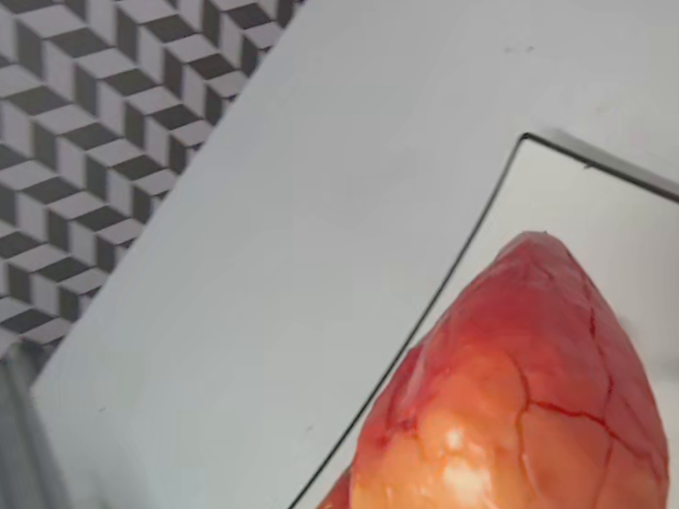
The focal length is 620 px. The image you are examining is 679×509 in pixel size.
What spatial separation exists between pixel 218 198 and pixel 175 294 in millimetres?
67

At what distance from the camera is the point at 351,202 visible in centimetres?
35.3

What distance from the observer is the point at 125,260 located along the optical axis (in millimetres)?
476

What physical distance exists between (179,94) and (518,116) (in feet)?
1.05

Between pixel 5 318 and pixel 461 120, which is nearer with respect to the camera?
pixel 461 120

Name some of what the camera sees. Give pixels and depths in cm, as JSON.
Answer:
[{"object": "strawberry", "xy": [514, 439], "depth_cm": 7.9}]

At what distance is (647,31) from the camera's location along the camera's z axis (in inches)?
10.75

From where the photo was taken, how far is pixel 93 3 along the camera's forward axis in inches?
19.08

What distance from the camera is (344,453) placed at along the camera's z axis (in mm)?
285

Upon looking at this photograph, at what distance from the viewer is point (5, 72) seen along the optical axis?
476mm

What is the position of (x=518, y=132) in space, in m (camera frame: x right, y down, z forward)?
(0.090, -0.056, 0.297)

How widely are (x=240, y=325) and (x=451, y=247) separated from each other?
0.453 feet

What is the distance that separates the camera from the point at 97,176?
20.85 inches

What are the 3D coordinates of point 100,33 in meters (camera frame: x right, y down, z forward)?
(-0.165, -0.147, 0.494)

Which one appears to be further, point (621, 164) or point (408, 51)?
point (408, 51)

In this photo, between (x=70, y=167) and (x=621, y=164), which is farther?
(x=70, y=167)

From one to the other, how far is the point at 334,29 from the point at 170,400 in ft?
0.81

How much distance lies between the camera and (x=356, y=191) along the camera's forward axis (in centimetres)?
35.4
